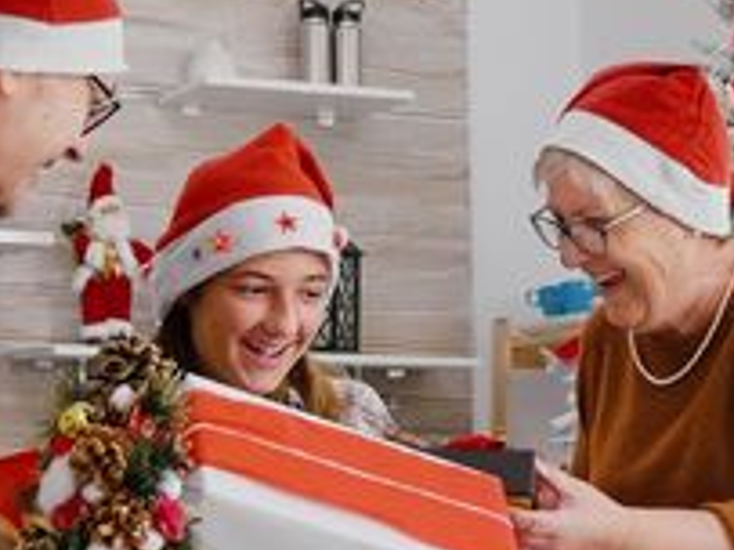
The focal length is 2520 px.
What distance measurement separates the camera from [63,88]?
2045 mm

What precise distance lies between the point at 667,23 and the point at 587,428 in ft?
9.77

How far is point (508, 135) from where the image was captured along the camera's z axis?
19.2 feet

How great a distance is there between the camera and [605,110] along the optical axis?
8.48ft

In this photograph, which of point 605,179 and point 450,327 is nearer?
point 605,179

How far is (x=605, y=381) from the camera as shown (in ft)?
8.83

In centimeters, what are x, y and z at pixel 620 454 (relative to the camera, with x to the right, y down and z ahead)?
(26, 18, 260)

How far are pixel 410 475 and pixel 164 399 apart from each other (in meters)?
0.22

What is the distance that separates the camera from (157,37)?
550cm

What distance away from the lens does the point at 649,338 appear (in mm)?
2585

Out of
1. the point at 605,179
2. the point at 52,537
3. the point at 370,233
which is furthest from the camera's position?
the point at 370,233

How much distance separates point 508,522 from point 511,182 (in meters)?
3.83

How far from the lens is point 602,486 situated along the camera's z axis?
103 inches

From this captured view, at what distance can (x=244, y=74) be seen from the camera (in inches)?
219

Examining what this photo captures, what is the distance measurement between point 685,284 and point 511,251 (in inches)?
130

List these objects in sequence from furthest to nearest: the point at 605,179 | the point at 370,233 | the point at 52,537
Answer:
1. the point at 370,233
2. the point at 605,179
3. the point at 52,537

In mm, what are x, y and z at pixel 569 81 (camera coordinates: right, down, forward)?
(477, -455, 5915)

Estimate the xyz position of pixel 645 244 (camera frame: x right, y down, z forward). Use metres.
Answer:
(0.28, -0.03, 2.53)

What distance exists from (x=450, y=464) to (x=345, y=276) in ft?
11.5

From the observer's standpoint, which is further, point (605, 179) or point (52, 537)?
point (605, 179)

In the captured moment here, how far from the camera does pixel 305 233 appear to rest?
113 inches

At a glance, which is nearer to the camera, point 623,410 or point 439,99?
point 623,410

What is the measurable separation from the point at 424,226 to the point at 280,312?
2.94 m
